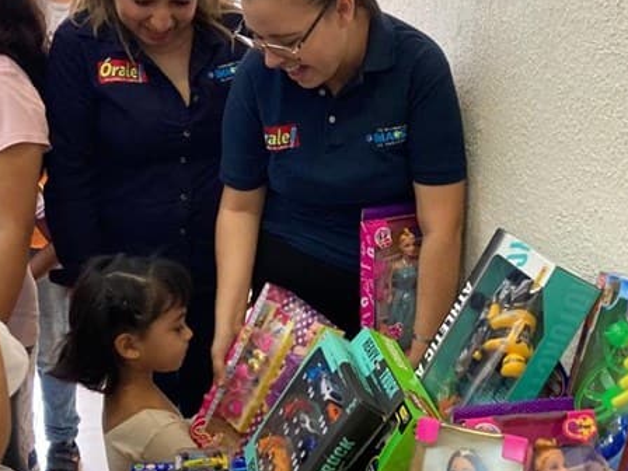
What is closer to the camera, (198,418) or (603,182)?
(603,182)

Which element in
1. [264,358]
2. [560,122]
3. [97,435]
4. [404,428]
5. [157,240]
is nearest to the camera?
[404,428]

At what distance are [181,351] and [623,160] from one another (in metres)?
0.85

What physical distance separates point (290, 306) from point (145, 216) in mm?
420

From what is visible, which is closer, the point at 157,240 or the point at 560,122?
the point at 560,122

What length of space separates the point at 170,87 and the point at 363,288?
0.57 m

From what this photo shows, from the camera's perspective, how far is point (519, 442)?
700 mm

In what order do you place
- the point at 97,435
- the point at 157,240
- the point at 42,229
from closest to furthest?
the point at 157,240, the point at 42,229, the point at 97,435

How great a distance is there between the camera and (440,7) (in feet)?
5.18

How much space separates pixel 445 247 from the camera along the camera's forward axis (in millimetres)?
1332

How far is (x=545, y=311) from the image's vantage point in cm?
96

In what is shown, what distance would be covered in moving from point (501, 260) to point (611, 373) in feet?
0.81

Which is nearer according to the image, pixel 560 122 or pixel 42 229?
pixel 560 122

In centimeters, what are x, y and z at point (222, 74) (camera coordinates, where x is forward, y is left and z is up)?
(163, 18, 32)

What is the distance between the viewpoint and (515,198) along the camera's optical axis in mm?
1240

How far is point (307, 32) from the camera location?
1.26 m

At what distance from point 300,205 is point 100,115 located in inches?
17.6

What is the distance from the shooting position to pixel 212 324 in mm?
1740

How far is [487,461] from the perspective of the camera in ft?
2.32

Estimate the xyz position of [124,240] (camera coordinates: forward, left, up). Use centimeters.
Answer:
(167, 39, -1)

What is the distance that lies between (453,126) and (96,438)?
6.02 feet

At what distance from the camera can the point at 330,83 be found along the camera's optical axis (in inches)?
53.7

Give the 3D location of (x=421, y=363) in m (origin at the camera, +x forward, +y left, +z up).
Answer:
(1.11, -0.15, -0.18)
